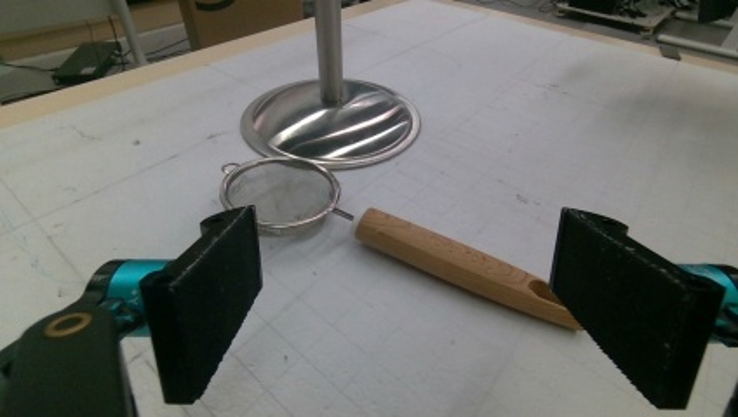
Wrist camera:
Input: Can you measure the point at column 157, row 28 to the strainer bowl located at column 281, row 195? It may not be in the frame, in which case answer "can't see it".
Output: around 2615mm
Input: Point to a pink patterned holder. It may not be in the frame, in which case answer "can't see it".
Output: can't see it
